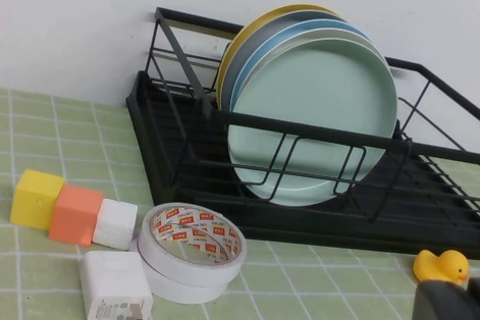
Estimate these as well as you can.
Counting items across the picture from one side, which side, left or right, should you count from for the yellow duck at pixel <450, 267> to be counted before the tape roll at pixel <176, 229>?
Right
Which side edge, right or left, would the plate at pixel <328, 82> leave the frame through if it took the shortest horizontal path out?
Right
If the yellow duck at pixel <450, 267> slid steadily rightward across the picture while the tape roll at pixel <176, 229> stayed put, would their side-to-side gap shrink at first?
No
